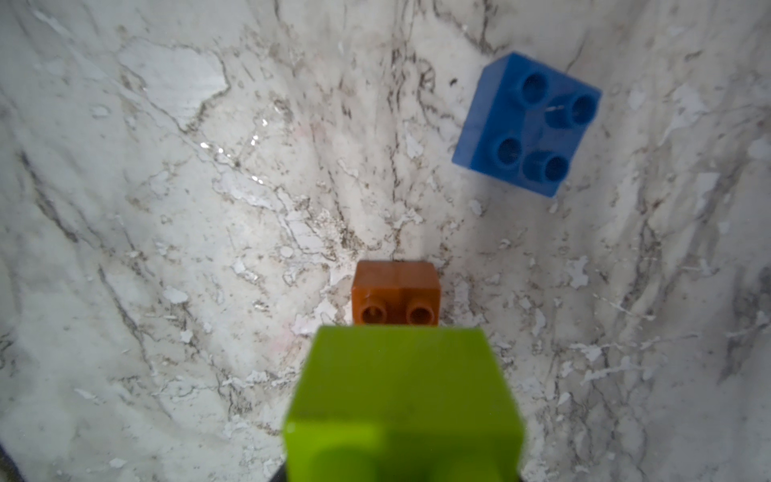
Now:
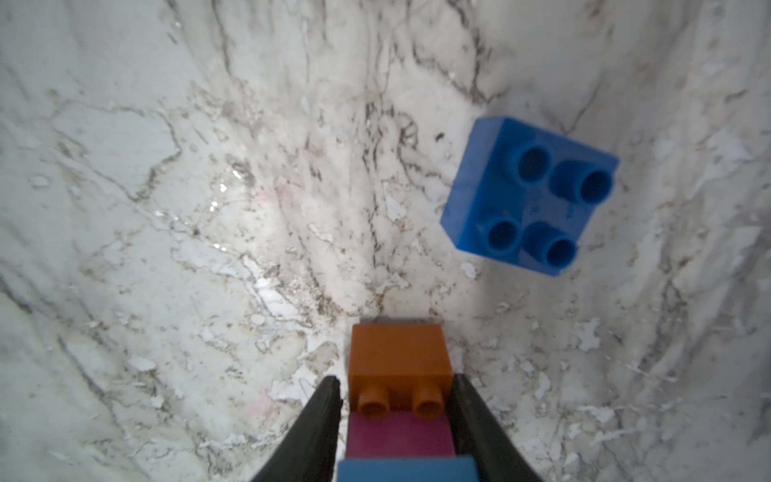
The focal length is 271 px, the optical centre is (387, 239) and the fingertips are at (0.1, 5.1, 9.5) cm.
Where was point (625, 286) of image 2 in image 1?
[609, 225]
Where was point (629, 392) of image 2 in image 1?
[613, 330]
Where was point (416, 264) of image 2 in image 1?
[430, 200]
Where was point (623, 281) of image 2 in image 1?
[606, 220]
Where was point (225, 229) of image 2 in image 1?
[263, 162]
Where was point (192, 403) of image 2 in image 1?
[219, 338]
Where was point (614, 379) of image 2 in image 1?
[601, 317]
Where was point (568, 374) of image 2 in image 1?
[560, 311]
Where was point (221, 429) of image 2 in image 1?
[245, 365]
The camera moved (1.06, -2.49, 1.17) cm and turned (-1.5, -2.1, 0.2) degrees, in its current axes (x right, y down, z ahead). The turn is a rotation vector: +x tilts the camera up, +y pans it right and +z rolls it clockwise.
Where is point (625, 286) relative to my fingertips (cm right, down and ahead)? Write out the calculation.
Match in image 1: (609, 225)
Lens distortion: small
Corrected for the turn = (609, 225) rotated by (1.5, 2.1, -0.2) degrees = (626, 216)
Parallax in y = 216 - 286 = -70 px
Pixels from centre = 216 - 239 = -23 px
Depth = (focal length · move down - pixels from centre · move ahead) / parallax = (271 · (-2.49) - (-23) · 1.17) / (-70) = (-674.79 - (-26.91)) / (-70) = -647.88 / (-70) = 9.3 cm
Right of the camera = (x - centre x) · depth / focal length = (625 - 387) · 9.3 / 271 = 8.2 cm
Down from the camera = (y - centre y) · depth / focal length = (286 - 239) · 9.3 / 271 = 1.6 cm
Offset = (right, down, depth) - fingertips = (8.2, 1.6, 9.3) - (0.1, 5.1, 9.5) = (8.1, -3.5, -0.2) cm
Between the fingers? no
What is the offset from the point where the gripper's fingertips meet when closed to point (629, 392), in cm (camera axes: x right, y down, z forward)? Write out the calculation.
Match in image 1: (613, 330)
Lens distortion: small
Corrected for the turn = (613, 330) rotated by (1.5, 2.1, -0.2) degrees = (629, 324)
Parallax in y = 324 - 392 = -68 px
Pixels from centre = 324 - 239 = 85 px
Depth = (focal length · move down - pixels from centre · move ahead) / parallax = (271 · (-2.49) - 85 · 1.17) / (-68) = (-674.79 - 99.45) / (-68) = -774.24 / (-68) = 11.4 cm
Right of the camera ≈ 10.2 cm
Down from the camera ≈ 6.0 cm
Offset = (right, down, depth) - fingertips = (10.2, 6.0, 11.4) - (0.1, 5.1, 9.5) = (10.1, 0.9, 1.9) cm
Between the fingers? no
